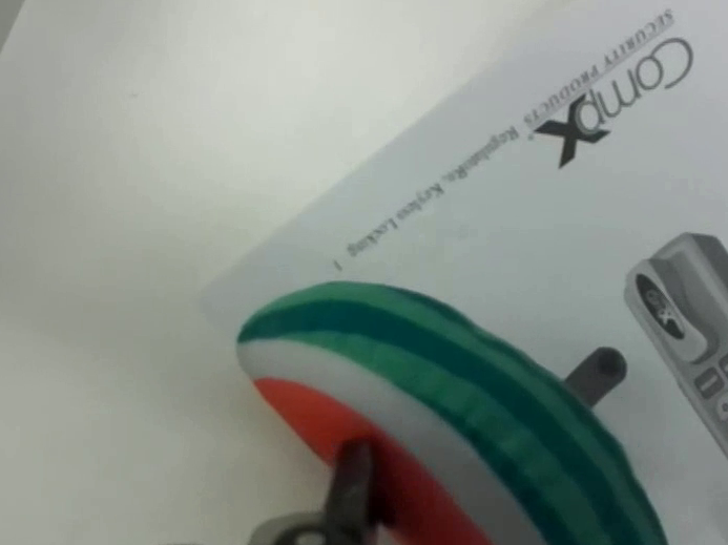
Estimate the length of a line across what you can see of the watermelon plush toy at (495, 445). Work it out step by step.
Actual span ≈ 4.8 cm
Opposite edges: (399, 538), (561, 383)
Span in pixels = √((561 − 399)² + (538 − 383)²) = 224 px
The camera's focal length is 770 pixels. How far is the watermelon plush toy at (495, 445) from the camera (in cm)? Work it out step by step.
Depth = focal length × actual span ÷ span in pixels = 770 × 4.8 ÷ 224 = 16.5 cm
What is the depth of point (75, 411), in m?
0.200
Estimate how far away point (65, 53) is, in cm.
18.5
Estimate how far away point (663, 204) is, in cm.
18.7
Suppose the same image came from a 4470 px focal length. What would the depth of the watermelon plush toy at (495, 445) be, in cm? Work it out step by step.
Depth = focal length × actual span ÷ span in pixels = 4470 × 4.8 ÷ 224 = 95.8 cm
